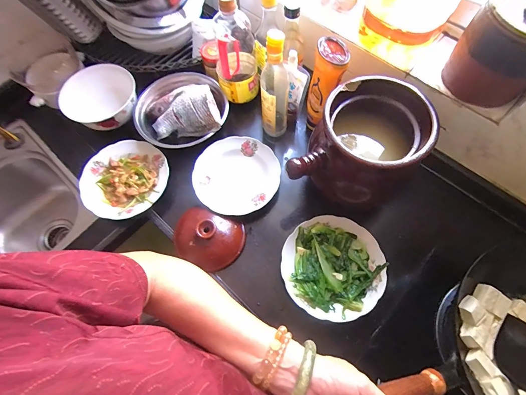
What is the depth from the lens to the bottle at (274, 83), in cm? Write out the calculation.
Edges: (274, 28), (274, 137)
True size parallel to the image plane ≈ 23.7 cm
Size in pixels = 137 - 28 = 109 px
Focal length ≈ 280 px
Distance = focal length × true size / size in pixels = 280 × 23.7 / 109 = 60.9 cm
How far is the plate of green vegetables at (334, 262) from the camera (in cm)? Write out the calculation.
Edges: (280, 264), (388, 264)
True size parallel to the image plane ≈ 21.5 cm
Size in pixels = 388 - 280 = 108 px
Distance = focal length × true size / size in pixels = 280 × 21.5 / 108 = 55.7 cm
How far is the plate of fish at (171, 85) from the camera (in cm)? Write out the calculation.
Edges: (133, 111), (229, 111)
True size parallel to the image plane ≈ 23.2 cm
Size in pixels = 229 - 133 = 96 px
Distance = focal length × true size / size in pixels = 280 × 23.2 / 96 = 67.7 cm
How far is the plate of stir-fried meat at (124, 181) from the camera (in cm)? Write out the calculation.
Edges: (79, 179), (168, 179)
True size parallel to the image plane ≈ 20.5 cm
Size in pixels = 168 - 79 = 89 px
Distance = focal length × true size / size in pixels = 280 × 20.5 / 89 = 64.5 cm
